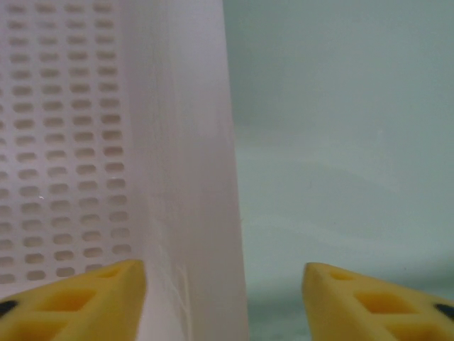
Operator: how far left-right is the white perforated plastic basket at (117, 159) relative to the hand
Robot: From here, 6.2 cm to the left.
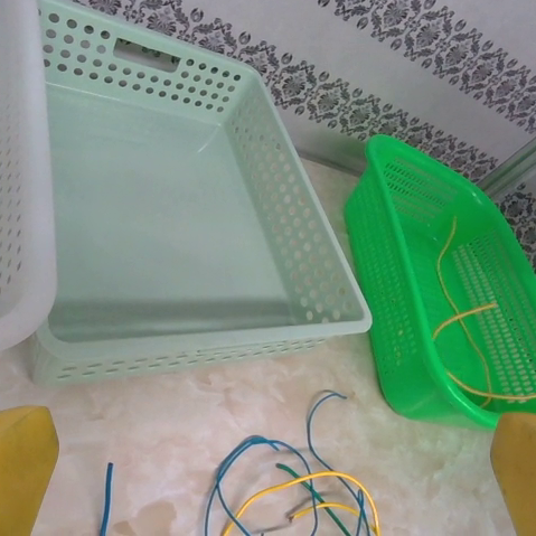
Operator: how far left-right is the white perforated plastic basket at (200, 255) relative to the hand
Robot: From here, 6.9 cm to the left.
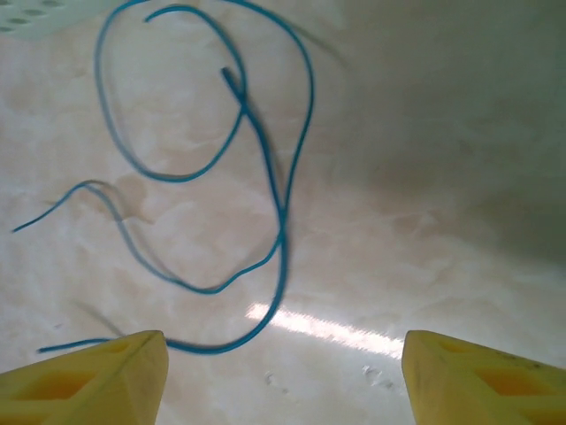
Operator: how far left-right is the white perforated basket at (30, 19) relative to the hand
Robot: From here, 13.0 cm to the left.
